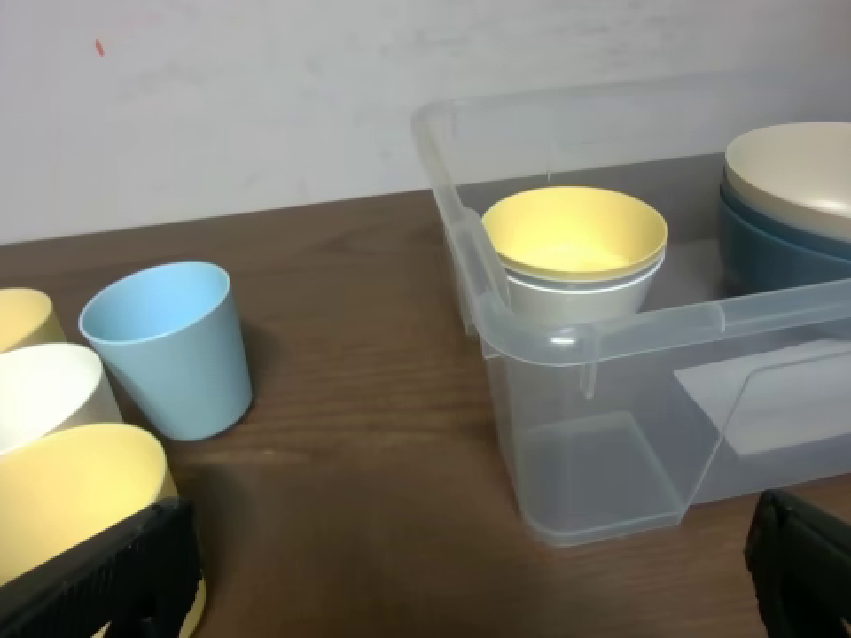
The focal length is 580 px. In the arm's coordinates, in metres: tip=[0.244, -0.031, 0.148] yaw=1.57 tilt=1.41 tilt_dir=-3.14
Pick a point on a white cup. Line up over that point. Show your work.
White cup: at (34, 392)
Where the gripper would land: below the picture
Error right in the picture ~ -0.216 m
Error up in the picture ~ 0.152 m
Picture right, in the arm's axes = (cos(yaw), sin(yaw)) = (cos(1.57), sin(1.57)) = (0.001, 1.000)
Picture up, in the arm's axes = (-sin(yaw), cos(yaw)) = (-1.000, 0.001)
Move = error right * picture right + error up * picture up = -0.216 * (0.001, 1.000) + 0.152 * (-1.000, 0.001) = (-0.152, -0.216) m
Goal = tip + move = (0.244, -0.031) + (-0.152, -0.216) = (0.092, -0.247) m
Length of the move = sqrt((-0.152)**2 + (-0.216)**2) = 0.264 m
Already lined up (within 0.02 m)? 0.264 >= 0.02, so no
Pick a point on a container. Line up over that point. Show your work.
Container: at (621, 454)
Where the gripper would land: below the picture
Error right in the picture ~ 0.060 m
Error up in the picture ~ 0.098 m
Picture right, in the arm's axes = (cos(yaw), sin(yaw)) = (cos(1.57), sin(1.57)) = (0.001, 1.000)
Picture up, in the arm's axes = (-sin(yaw), cos(yaw)) = (-1.000, 0.001)
Move = error right * picture right + error up * picture up = 0.060 * (0.001, 1.000) + 0.098 * (-1.000, 0.001) = (-0.098, 0.060) m
Goal = tip + move = (0.244, -0.031) + (-0.098, 0.060) = (0.146, 0.029) m
Length of the move = sqrt((-0.098)**2 + 0.060**2) = 0.115 m
Already lined up (within 0.02 m)? 0.115 >= 0.02, so no
